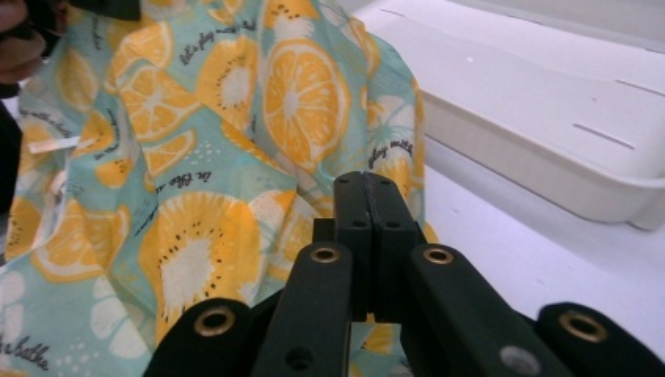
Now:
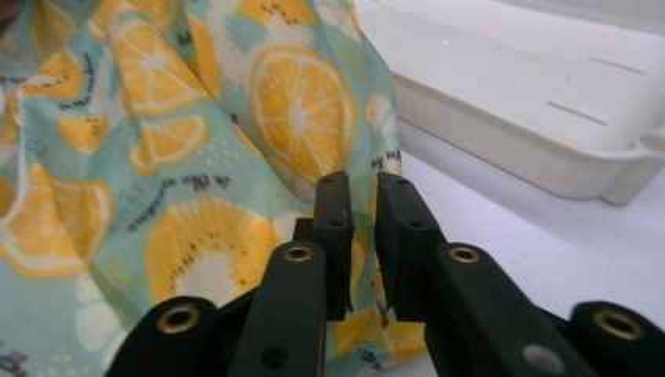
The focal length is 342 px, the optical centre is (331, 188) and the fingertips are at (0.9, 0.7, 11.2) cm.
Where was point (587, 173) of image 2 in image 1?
[615, 198]
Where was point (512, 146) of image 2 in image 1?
[540, 169]
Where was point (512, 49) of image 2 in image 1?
[537, 69]
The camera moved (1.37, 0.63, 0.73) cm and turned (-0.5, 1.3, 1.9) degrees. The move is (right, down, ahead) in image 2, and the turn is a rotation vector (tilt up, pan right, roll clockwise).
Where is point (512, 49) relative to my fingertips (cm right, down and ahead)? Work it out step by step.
Match in image 1: (537, 69)
Lens distortion: small
Corrected for the turn = (537, 69) rotated by (0.5, -1.3, -1.9) degrees = (523, 61)
Parallax in y = 61 - 49 = 12 px
Pixels from centre = 61 - 188 = -127 px
Depth = (focal length · move down - pixels from centre · move ahead) / parallax = (342 · 0.63 - (-127) · 0.73) / 12 = (215.46 - (-92.71)) / 12 = 308.17 / 12 = 25.7 cm
Right of the camera = (x - centre x) · depth / focal length = (512 - 331) · 25.7 / 342 = 13.6 cm
Down from the camera = (y - centre y) · depth / focal length = (49 - 188) · 25.7 / 342 = -10.4 cm
From the fingertips = (right, down, depth) - fingertips = (13.6, -10.4, 25.7) - (0.9, 0.7, 11.2) = (12.7, -11.1, 14.5) cm
Between the fingers? no
